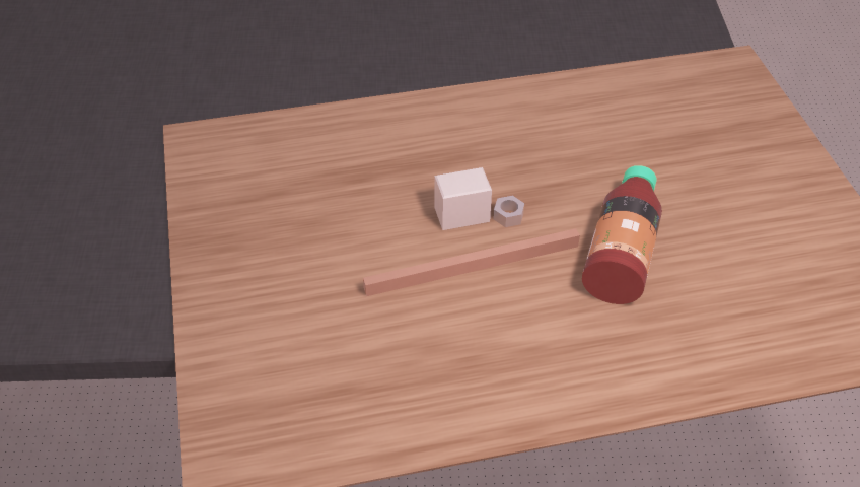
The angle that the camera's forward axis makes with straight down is 43 deg.
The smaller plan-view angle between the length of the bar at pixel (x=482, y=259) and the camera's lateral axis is 17 deg.
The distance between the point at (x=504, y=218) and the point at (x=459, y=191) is 5.3 centimetres.
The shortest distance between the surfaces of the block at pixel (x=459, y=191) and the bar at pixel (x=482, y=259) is 4.3 centimetres.
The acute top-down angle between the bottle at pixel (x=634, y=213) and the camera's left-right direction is 72 deg.
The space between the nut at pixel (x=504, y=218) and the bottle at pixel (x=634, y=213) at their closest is 7.0 centimetres.
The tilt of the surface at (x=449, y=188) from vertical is 90 deg.
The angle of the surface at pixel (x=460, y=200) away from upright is 1 deg.
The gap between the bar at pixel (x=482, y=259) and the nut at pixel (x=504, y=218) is 3.2 centimetres.
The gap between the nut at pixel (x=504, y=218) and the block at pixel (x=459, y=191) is 0.4 centimetres.
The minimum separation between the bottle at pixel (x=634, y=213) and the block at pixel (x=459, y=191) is 9.7 centimetres.
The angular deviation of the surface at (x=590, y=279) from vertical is 0 deg.
